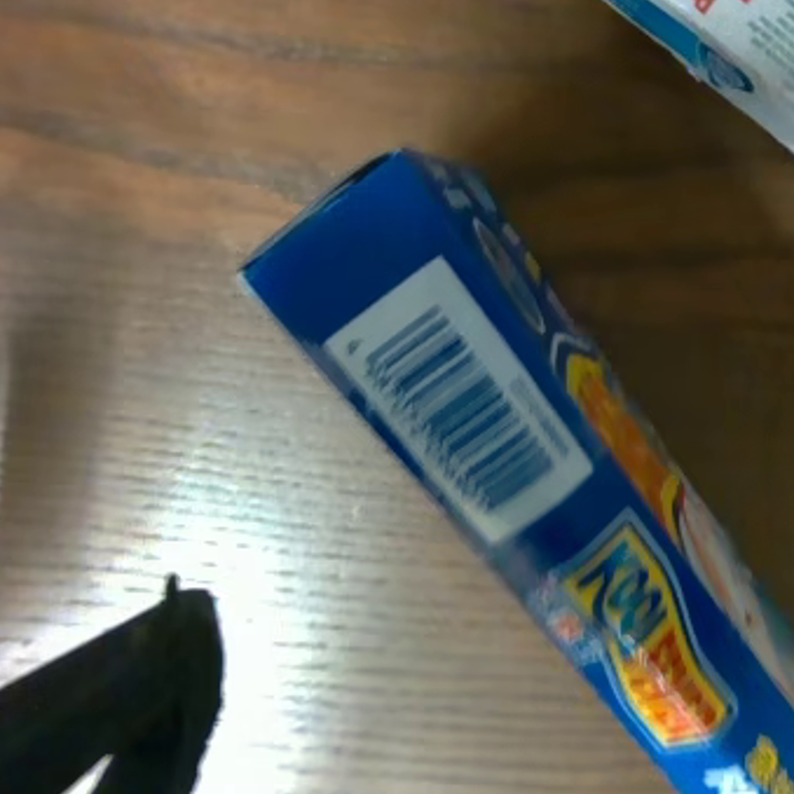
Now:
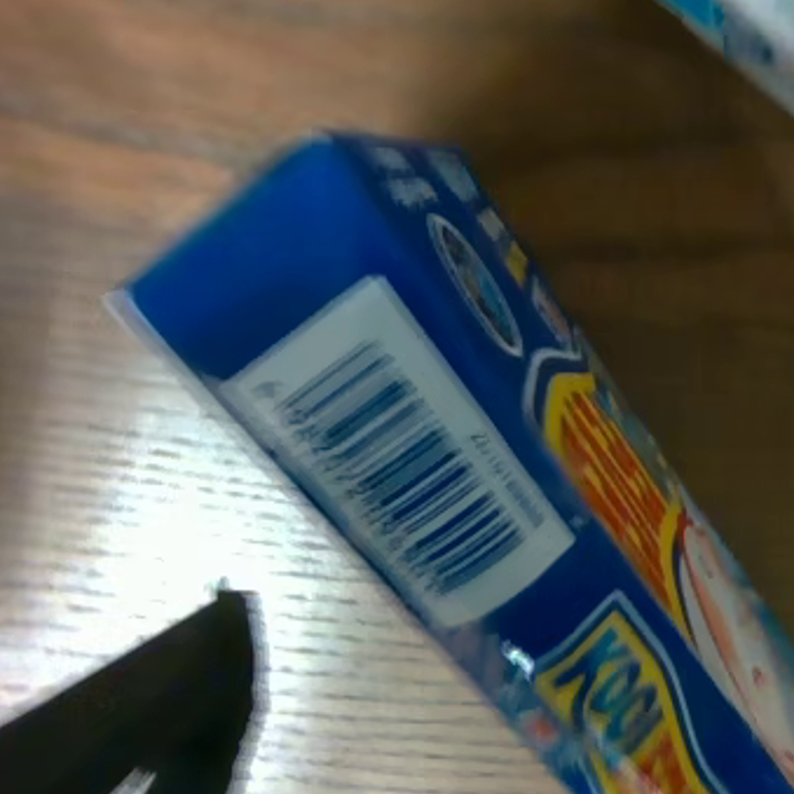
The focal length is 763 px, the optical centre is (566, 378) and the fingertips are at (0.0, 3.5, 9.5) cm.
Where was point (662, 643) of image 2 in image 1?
[666, 554]
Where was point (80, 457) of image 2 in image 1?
[140, 450]
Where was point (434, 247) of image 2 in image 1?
[478, 241]
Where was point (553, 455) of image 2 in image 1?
[575, 404]
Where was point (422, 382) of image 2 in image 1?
[474, 340]
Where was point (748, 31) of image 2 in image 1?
[729, 63]
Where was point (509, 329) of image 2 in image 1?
[535, 312]
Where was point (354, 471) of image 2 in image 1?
[420, 413]
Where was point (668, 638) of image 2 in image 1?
[670, 551]
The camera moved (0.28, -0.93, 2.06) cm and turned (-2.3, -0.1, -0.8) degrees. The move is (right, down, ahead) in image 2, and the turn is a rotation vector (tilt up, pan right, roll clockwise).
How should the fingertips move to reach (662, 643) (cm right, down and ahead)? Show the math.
Match in image 1: (666, 554)
Lens distortion: small
Corrected for the turn = (666, 554) rotated by (2.3, 0.1, 0.8) degrees = (664, 523)
Disparity in y = 523 − 643 = -120 px
Pixels from centre = 523 − 378 = 145 px
Depth = (focal length × move down − pixels from centre × move ahead) / disparity = (763 × (-0.93) − 145 × 2.06) / (-120) = (-709.59 − 298.7) / (-120) = -1008.29 / (-120) = 8.4 cm
Right of the camera = (x − centre x) × depth / focal length = (662 − 566) × 8.4 / 763 = 1.1 cm
Down from the camera = (y − centre y) × depth / focal length = (643 − 378) × 8.4 / 763 = 2.9 cm
From the fingertips = (right, down, depth) − fingertips = (1.1, 2.9, 8.4) − (0.0, 3.5, 9.5) = (1.1, -0.6, -1.1) cm
If I closed now, would that point be between the fingertips? yes
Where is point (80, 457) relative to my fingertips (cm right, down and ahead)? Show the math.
Match in image 1: (140, 450)
Lens distortion: small
Corrected for the turn = (140, 450) rotated by (2.3, 0.1, 0.8) degrees = (142, 413)
Disparity in x = 142 − 80 = 62 px
Pixels from centre = 142 − 566 = -424 px
Depth = (focal length × move right − pixels from centre × move ahead) / disparity = (763 × 0.28 − (-424) × 2.06) / 62 = (213.64 − (-873.44)) / 62 = 1087.08 / 62 = 17.5 cm
Right of the camera = (x − centre x) × depth / focal length = (80 − 566) × 17.5 / 763 = -11.1 cm
Down from the camera = (y − centre y) × depth / focal length = (457 − 378) × 17.5 / 763 = 1.8 cm
From the fingertips = (right, down, depth) − fingertips = (-11.1, 1.8, 17.5) − (0.0, 3.5, 9.5) = (-11.1, -1.7, 8.0) cm
If I closed now, would that point be between the fingertips? no
